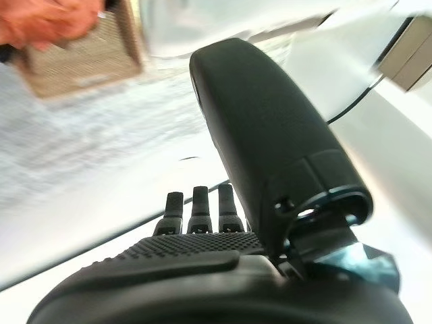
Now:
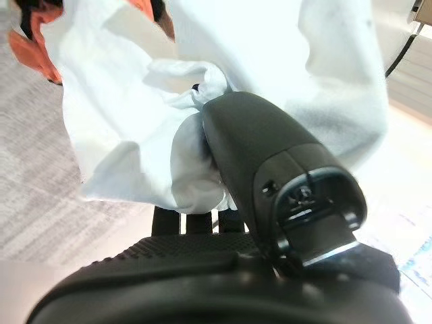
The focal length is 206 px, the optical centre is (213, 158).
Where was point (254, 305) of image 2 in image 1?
on the gripper
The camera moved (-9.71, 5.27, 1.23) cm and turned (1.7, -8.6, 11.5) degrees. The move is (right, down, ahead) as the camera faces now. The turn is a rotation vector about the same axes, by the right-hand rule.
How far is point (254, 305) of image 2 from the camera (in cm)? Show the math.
Same point in image 1: it moves with the camera, so can't triangulate
Depth ~ 4.1 cm
